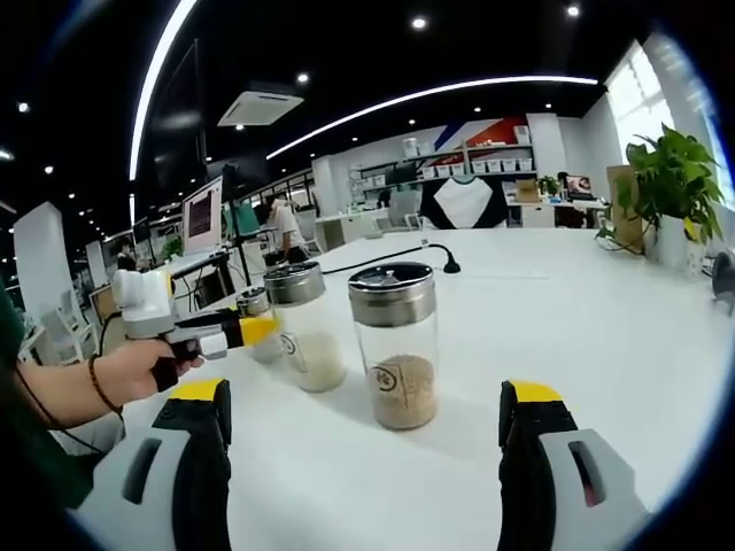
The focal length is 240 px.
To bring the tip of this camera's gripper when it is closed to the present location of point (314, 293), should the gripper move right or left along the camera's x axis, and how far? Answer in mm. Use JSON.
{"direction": "left", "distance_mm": 54}

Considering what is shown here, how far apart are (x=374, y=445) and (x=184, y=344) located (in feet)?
0.676

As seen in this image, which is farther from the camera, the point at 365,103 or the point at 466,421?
the point at 365,103

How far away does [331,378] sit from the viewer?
21.8cm

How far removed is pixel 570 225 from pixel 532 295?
108.59 inches

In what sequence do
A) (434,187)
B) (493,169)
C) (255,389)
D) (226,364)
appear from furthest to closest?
(493,169), (434,187), (226,364), (255,389)

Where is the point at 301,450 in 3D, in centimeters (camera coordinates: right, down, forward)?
(-5.0, 13.8, 14.9)

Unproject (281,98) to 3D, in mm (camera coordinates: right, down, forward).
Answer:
(-1031, -2190, 2276)

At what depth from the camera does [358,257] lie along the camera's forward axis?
775 mm

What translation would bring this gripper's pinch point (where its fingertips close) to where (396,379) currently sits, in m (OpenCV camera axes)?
(0.008, 0.010, 0.014)

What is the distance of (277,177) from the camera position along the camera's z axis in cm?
571.0

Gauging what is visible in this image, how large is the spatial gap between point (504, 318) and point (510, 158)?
489.0 cm

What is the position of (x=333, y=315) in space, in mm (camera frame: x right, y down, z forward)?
(-52, 65, 388)

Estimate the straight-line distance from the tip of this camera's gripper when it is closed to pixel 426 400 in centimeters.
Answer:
5.2

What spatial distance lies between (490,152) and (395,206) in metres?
2.507

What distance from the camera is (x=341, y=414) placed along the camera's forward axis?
7.30 inches

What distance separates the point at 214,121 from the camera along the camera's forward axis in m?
2.395

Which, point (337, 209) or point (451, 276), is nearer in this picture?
point (451, 276)

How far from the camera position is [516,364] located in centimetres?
19.5

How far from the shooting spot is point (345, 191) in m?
5.949

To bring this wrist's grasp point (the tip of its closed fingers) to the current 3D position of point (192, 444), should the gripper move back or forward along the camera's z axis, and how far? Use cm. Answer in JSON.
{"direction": "back", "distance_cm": 8.0}

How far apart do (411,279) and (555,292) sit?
12.99 inches

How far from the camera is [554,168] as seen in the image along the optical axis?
320.6 cm

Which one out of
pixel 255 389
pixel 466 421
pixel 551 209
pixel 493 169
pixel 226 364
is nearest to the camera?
pixel 466 421

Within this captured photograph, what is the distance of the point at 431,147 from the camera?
4672mm

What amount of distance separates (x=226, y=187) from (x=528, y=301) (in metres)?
2.061

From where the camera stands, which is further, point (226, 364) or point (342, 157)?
point (342, 157)
